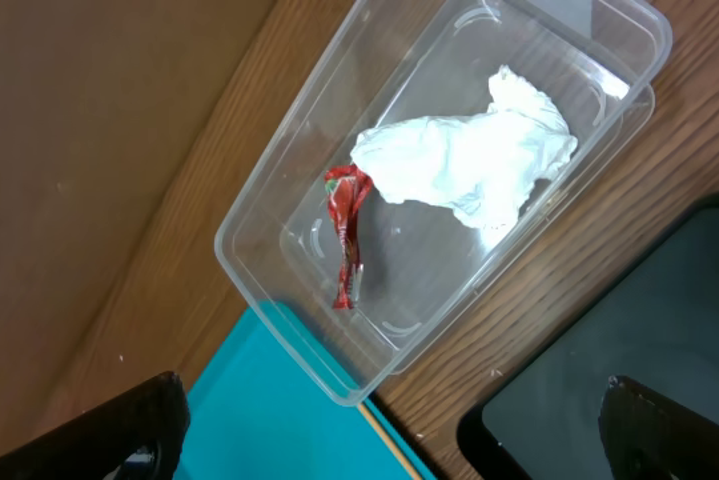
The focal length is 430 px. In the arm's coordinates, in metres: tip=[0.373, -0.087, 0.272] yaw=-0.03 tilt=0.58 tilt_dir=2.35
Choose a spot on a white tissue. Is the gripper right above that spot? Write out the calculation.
White tissue: pixel (462, 164)
Going straight down, the gripper lands at: (542, 267)
Error right in the picture ≈ -0.057 m
Error up in the picture ≈ 0.082 m
Picture right, in the arm's axes = (cos(yaw), sin(yaw)) = (cos(-0.03), sin(-0.03)) = (1.000, -0.030)
Picture up, in the arm's axes = (-sin(yaw), cos(yaw)) = (0.030, 1.000)
Move = error right × picture right + error up × picture up = -0.057 × (1.000, -0.030) + 0.082 × (0.030, 1.000) = (-0.055, 0.084) m
Target = tip + move = (0.373, -0.087) + (-0.055, 0.084) = (0.318, -0.003) m
Distance to move = √((-0.055)² + 0.084²) = 0.100 m
Lined up (within 0.02 m)? 0.100 ≥ 0.02, so no
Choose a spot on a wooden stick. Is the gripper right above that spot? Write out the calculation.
Wooden stick: pixel (390, 444)
Going straight down, the gripper lands at: (542, 267)
Error right in the picture ≈ -0.134 m
Error up in the picture ≈ -0.176 m
Picture right, in the arm's axes = (cos(yaw), sin(yaw)) = (cos(-0.03), sin(-0.03)) = (1.000, -0.030)
Picture up, in the arm's axes = (-sin(yaw), cos(yaw)) = (0.030, 1.000)
Move = error right × picture right + error up × picture up = -0.134 × (1.000, -0.030) + (-0.176) × (0.030, 1.000) = (-0.139, -0.172) m
Target = tip + move = (0.373, -0.087) + (-0.139, -0.172) = (0.234, -0.259) m
Distance to move = √((-0.139)² + (-0.172)²) = 0.221 m
Lined up (within 0.02 m)? 0.221 ≥ 0.02, so no
